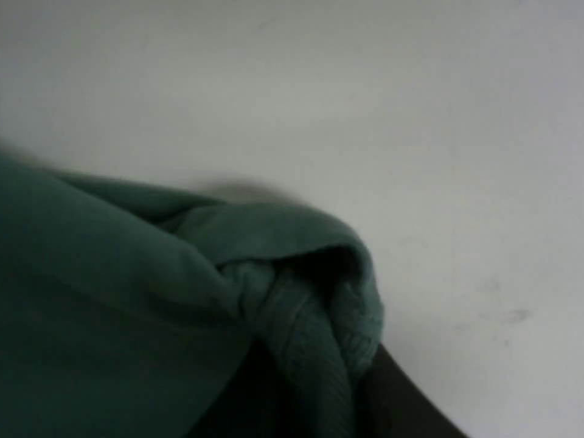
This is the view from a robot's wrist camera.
Looking at this photo, what's the depth of the spot at pixel x=357, y=187?
0.093 meters
please estimate depth for the spot at pixel x=126, y=162
0.098 meters
How far does the spot at pixel x=12, y=31 lie from the point of view of this shot?
0.094 meters
Let me know the depth of the spot at pixel x=248, y=78.
0.089 meters
Give me the depth of the spot at pixel x=312, y=126.
0.090 meters
How far into the scene is the spot at pixel x=360, y=89, counting from the camera?
0.087 meters
